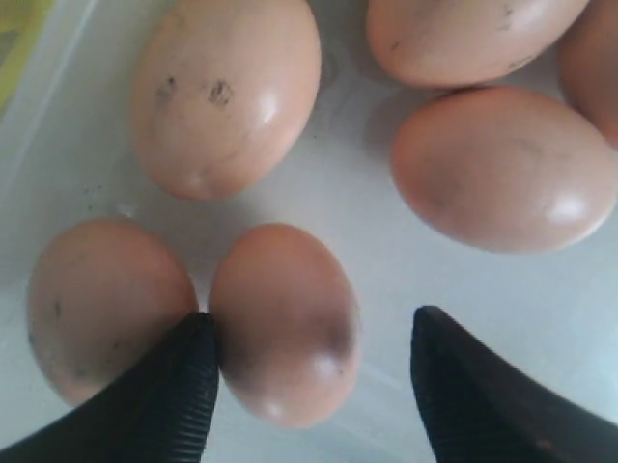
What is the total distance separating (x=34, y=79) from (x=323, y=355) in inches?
4.61

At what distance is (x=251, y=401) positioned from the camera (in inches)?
4.69

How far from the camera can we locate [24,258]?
6.28 inches

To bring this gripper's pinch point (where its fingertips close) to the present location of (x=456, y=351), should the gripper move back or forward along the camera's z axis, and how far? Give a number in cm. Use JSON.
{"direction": "back", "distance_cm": 2.8}

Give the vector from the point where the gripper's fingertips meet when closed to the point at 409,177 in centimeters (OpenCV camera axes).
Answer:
(2.5, -4.3, 0.2)

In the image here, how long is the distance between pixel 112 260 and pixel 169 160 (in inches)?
1.26

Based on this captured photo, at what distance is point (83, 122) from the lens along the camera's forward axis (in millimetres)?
148

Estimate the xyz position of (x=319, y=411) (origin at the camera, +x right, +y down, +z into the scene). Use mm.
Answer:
(3, 49, 119)

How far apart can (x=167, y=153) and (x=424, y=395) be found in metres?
0.08

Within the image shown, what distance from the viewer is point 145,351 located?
11.8 cm

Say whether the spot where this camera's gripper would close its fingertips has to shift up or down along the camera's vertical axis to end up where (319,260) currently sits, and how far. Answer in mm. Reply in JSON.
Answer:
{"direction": "up", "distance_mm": 21}

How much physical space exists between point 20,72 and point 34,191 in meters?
0.04

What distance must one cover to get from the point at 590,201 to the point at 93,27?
5.54 inches

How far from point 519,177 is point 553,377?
0.366ft

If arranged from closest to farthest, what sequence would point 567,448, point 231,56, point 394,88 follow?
point 567,448 → point 231,56 → point 394,88

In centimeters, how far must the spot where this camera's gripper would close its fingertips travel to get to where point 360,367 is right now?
6.4

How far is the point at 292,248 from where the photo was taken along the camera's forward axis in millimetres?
124

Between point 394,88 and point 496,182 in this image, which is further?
point 394,88

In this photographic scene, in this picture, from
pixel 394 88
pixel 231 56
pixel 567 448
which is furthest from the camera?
pixel 394 88

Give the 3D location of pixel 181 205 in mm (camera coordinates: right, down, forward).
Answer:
(-41, -2, 156)

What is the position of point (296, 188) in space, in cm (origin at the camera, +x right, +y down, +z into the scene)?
(-0.4, -0.8, 15.8)

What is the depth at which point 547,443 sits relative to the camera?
6.3 centimetres

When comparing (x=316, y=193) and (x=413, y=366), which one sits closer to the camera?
(x=413, y=366)

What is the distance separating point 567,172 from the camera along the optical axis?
0.11m

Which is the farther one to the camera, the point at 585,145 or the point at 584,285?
the point at 584,285

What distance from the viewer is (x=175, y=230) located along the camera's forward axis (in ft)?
0.52

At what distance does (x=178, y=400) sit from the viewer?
89 millimetres
